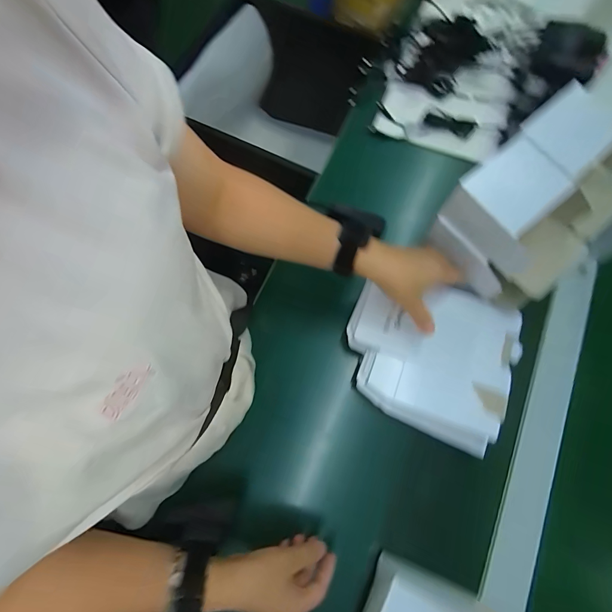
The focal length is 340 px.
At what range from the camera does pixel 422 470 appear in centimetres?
43.7

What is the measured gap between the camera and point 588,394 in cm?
66.9

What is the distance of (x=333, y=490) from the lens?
43.8 cm

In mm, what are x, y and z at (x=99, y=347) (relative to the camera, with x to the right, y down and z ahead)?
(-108, 22, 178)

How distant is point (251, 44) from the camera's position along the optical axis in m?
0.81

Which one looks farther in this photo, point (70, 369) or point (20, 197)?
point (70, 369)

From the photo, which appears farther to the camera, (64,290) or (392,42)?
(392,42)

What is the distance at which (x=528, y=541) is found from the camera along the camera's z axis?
1.553 feet

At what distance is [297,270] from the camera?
471 millimetres

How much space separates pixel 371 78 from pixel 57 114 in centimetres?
62.9

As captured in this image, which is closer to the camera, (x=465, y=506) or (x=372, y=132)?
(x=465, y=506)

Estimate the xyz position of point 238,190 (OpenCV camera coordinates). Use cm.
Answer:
(-6.6, -11.2, 32.9)

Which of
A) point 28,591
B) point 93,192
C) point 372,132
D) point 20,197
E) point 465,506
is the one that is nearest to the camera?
point 20,197

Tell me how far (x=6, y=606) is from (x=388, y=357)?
0.41 meters

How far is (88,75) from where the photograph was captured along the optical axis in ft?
0.53

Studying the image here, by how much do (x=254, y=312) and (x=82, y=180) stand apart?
13.23 inches

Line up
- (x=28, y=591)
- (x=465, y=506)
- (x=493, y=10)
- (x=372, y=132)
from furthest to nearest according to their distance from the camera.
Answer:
(x=493, y=10), (x=372, y=132), (x=465, y=506), (x=28, y=591)

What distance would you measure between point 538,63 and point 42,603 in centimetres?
92.2

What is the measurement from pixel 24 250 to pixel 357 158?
56.8 centimetres

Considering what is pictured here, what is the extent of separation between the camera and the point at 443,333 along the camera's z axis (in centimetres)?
44.0

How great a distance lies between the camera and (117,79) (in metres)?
0.17

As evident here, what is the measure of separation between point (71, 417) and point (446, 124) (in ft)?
2.18

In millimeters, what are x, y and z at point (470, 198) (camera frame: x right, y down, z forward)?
(180, -118, 372)
